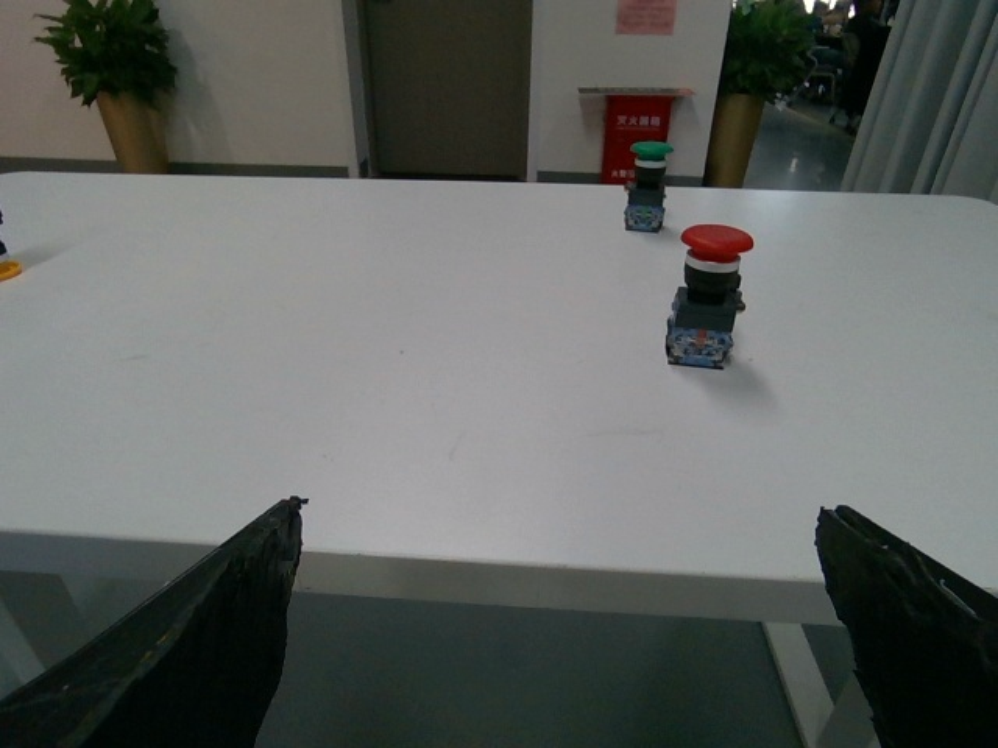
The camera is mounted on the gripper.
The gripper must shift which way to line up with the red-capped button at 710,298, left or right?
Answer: right
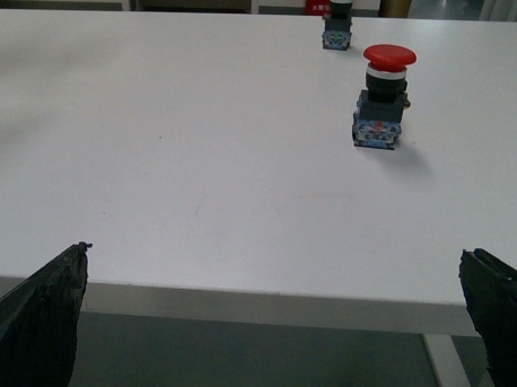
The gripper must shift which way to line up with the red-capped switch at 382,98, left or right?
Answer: right
